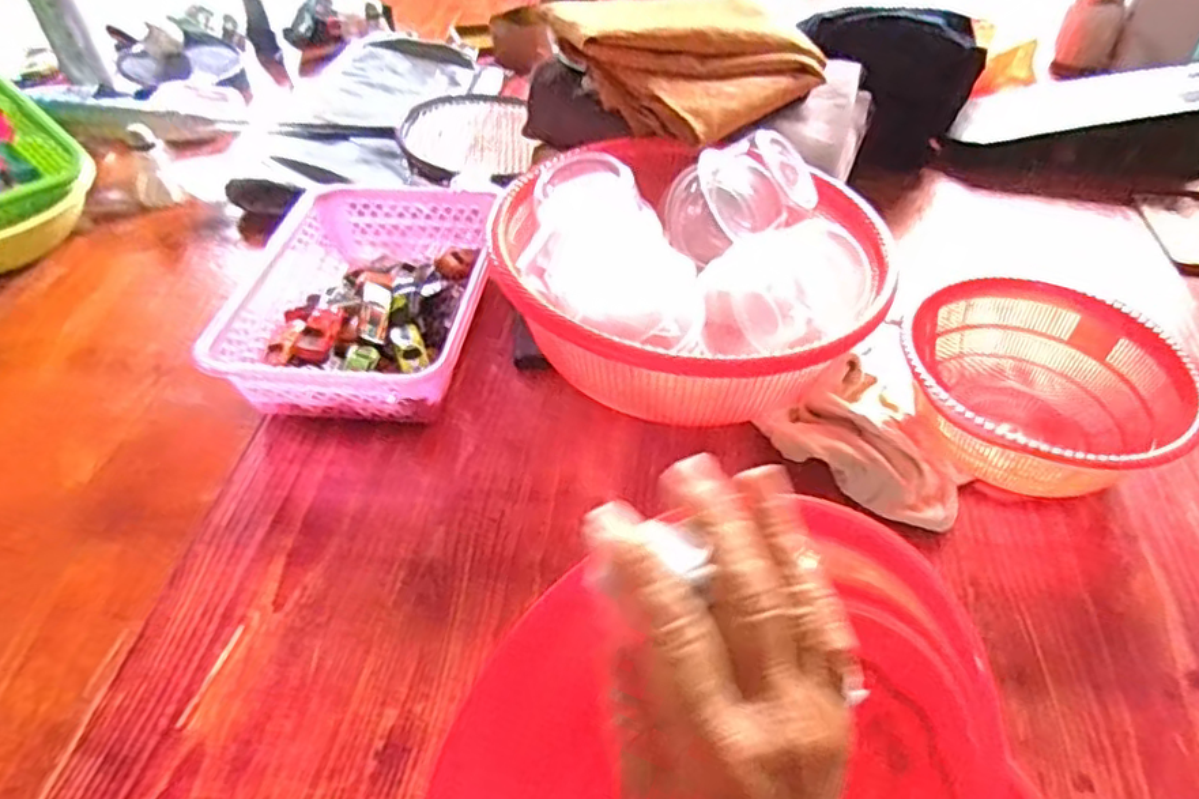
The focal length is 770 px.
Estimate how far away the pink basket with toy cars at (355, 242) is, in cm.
74.6
